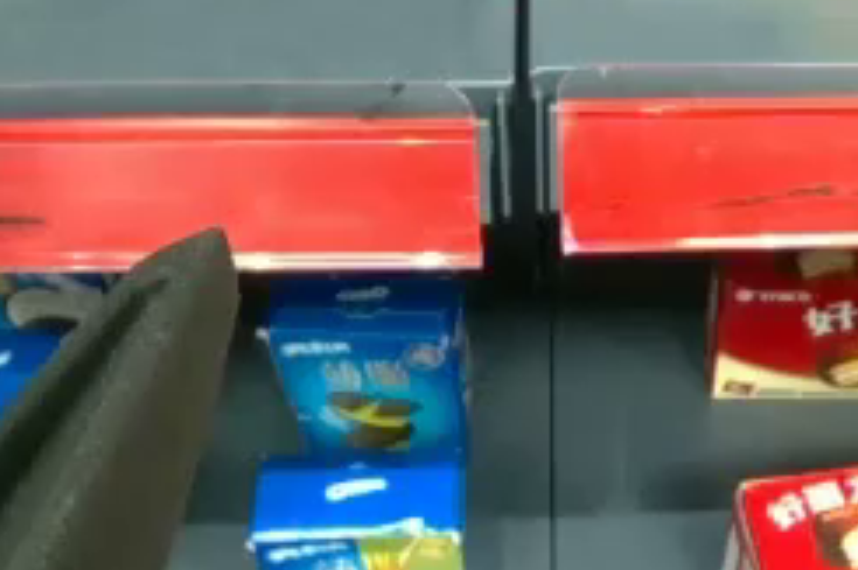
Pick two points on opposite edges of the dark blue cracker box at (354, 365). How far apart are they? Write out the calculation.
Real size ≈ 9.3 cm
Edge pixels: (278, 365), (464, 365)
Size in pixels = 464 − 278 = 186 px
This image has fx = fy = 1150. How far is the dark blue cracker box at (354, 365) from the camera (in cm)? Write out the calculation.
Depth = focal length × real size ÷ size in pixels = 1150 × 9.3 ÷ 186 = 57.5 cm
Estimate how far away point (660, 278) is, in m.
0.743
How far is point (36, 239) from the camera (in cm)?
28.7
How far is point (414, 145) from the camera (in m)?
0.279
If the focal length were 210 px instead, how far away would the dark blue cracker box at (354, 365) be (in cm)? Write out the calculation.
Depth = focal length × real size ÷ size in pixels = 210 × 9.3 ÷ 186 = 10.5 cm
